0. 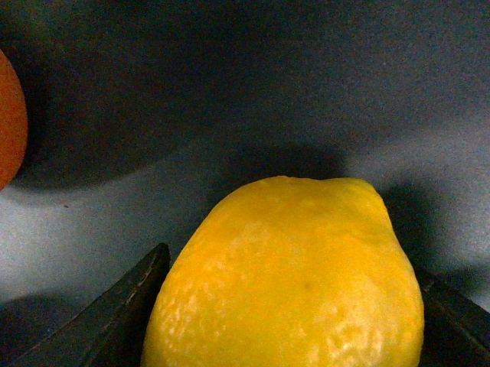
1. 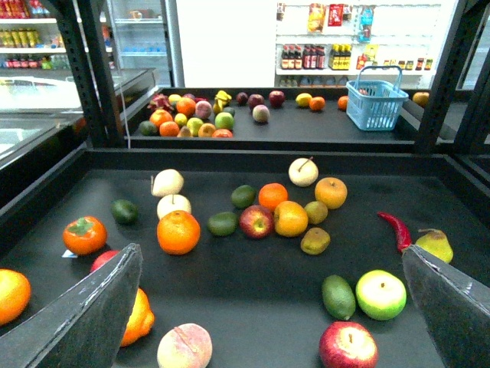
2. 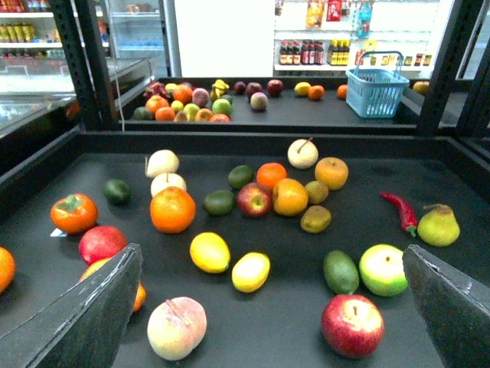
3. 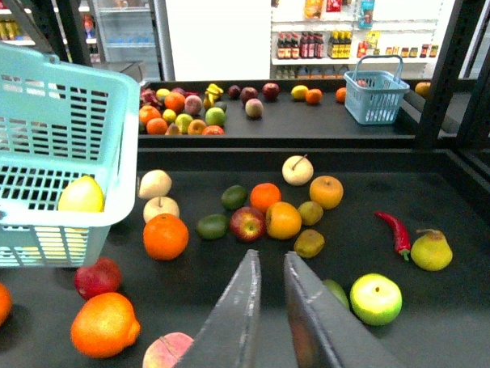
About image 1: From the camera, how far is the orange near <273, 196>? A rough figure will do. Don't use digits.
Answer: eighty-one centimetres
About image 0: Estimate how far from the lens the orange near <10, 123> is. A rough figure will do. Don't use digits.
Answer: ten centimetres
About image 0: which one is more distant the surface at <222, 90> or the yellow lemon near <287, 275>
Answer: the surface at <222, 90>
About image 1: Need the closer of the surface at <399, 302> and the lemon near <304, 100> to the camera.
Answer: the surface at <399, 302>
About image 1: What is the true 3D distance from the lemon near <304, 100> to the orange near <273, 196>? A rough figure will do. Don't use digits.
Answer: one hundred five centimetres
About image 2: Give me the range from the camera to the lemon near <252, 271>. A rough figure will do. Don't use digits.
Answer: fifty-one centimetres
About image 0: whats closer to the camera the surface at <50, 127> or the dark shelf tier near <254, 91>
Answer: the dark shelf tier near <254, 91>
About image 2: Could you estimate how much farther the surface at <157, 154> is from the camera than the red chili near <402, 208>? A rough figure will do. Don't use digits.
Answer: sixteen centimetres
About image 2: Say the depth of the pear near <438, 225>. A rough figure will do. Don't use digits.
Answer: sixty-one centimetres
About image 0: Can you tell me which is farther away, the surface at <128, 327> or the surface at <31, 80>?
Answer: the surface at <31, 80>
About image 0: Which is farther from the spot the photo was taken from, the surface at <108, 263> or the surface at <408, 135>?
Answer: the surface at <108, 263>
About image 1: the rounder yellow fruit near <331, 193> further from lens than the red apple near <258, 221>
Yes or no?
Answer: yes
